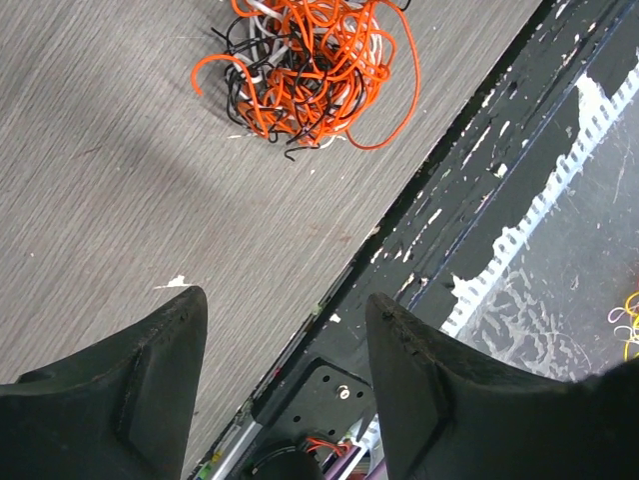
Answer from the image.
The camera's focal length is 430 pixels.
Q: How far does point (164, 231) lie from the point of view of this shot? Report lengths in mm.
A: I'd say 257mm.
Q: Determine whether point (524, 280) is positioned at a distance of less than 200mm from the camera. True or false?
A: False.
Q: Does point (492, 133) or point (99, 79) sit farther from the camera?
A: That would be point (492, 133).
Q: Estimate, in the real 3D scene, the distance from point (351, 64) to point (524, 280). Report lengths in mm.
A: My estimate is 281mm.
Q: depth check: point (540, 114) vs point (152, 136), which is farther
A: The more distant is point (540, 114).
